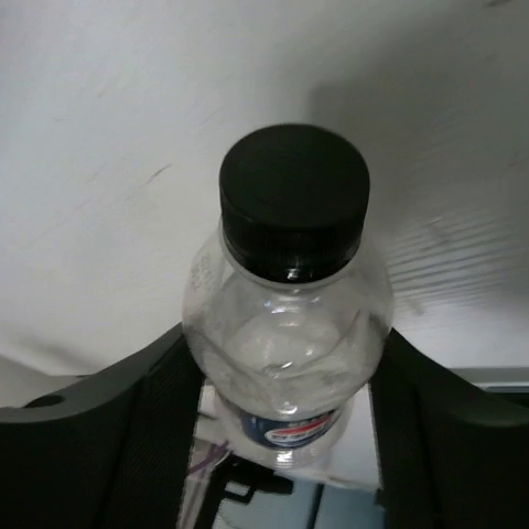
From the lens, the black cap seen at x=294, y=198 is about 7.7 centimetres away.
